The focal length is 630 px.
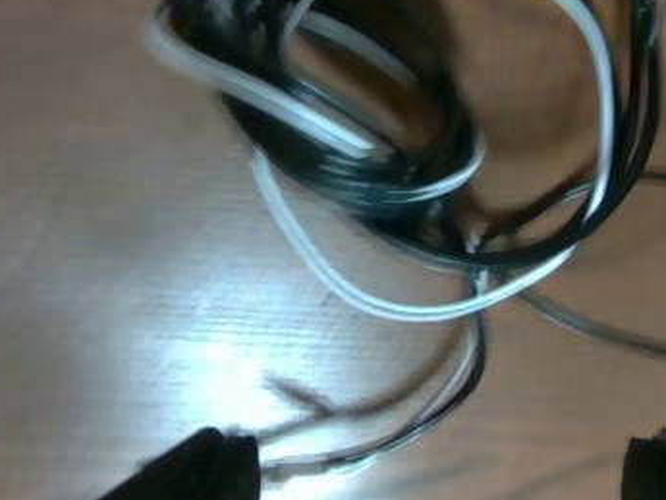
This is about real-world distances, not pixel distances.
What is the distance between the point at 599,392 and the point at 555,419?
0.077ft

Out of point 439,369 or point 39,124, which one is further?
point 439,369

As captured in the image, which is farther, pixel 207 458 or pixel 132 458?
pixel 132 458

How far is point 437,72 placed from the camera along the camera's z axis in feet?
0.662

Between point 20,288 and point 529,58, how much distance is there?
18.6 cm

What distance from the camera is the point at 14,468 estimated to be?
0.802 ft

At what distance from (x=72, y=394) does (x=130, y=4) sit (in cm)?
13.3

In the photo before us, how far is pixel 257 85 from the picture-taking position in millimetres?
148

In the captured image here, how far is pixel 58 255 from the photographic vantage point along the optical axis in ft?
0.719

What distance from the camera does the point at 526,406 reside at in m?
0.263

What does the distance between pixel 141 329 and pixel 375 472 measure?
0.111 metres

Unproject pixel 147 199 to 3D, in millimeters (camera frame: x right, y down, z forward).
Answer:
(-58, -16, 215)

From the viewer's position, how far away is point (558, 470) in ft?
0.913

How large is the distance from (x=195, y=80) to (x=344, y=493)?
0.569 feet

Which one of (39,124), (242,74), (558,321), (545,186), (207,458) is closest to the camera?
(207,458)

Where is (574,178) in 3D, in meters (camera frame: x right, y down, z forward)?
(0.092, -0.027, 0.229)

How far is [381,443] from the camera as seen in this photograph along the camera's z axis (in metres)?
0.260

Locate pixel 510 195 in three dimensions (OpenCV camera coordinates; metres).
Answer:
(0.067, -0.020, 0.228)

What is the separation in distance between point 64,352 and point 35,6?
0.363ft

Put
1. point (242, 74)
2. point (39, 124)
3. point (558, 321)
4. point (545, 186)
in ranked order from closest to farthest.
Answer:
point (242, 74) < point (39, 124) < point (545, 186) < point (558, 321)

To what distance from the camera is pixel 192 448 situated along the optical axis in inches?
3.48

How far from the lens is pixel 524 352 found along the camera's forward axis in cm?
25.3

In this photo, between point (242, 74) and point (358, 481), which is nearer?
point (242, 74)
